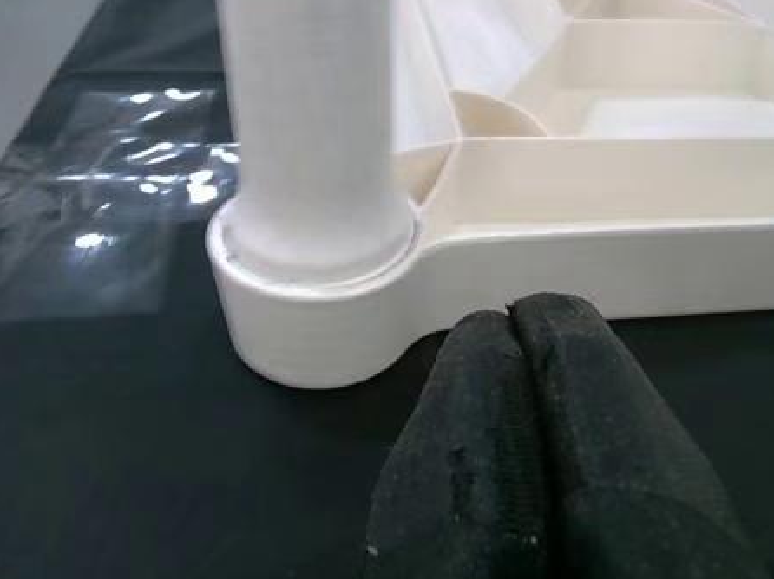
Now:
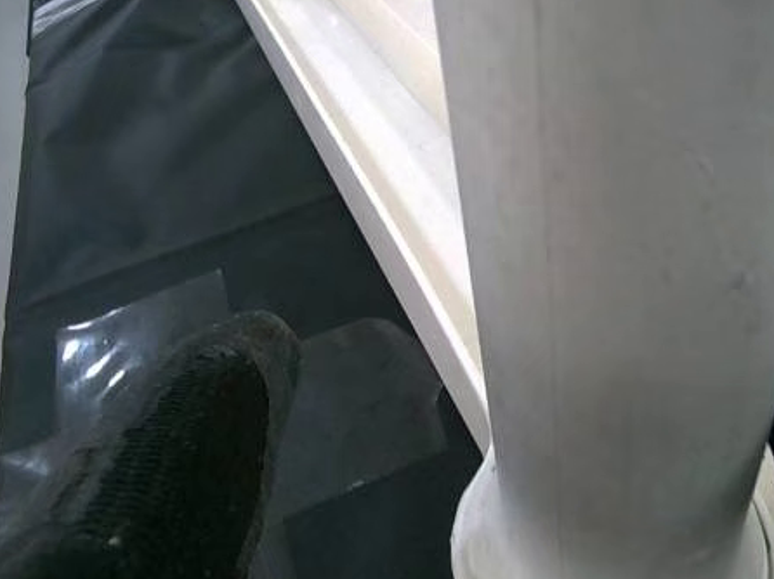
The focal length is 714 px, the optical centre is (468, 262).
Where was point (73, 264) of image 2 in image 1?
[114, 61]
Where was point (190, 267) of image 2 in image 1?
[193, 83]
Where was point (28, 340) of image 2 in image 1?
[61, 92]
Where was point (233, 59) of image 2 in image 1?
out of view
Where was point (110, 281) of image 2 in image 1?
[134, 76]
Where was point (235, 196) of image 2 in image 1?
hidden
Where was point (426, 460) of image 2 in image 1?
hidden
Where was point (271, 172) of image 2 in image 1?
hidden
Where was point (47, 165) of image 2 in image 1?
out of view
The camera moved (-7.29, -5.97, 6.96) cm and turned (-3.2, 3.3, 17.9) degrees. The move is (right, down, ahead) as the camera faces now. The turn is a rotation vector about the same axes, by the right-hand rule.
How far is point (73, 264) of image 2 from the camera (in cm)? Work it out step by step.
Same point in image 1: (114, 61)
Lens distortion: small
Without the rotation = (114, 61) rotated by (3.2, -3.3, -17.9) degrees = (3, 142)
Parallax in y = 142 - 264 = -122 px
Pixels from centre = 142 - 262 = -120 px
Depth = (focal length · move down - pixels from centre · move ahead) / parallax = (714 · (-5.97) - (-120) · 6.96) / (-122) = (-4262.58 - (-835.2)) / (-122) = -3427.38 / (-122) = 28.1 cm
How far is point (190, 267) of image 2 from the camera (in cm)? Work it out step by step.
Same point in image 1: (193, 83)
Lens distortion: small
Without the rotation = (193, 83) rotated by (3.2, -3.3, -17.9) degrees = (91, 139)
Parallax in y = 139 - 267 = -128 px
Pixels from centre = 139 - 262 = -123 px
Depth = (focal length · move down - pixels from centre · move ahead) / parallax = (714 · (-5.97) - (-123) · 6.96) / (-128) = (-4262.58 - (-856.08)) / (-128) = -3406.5 / (-128) = 26.6 cm
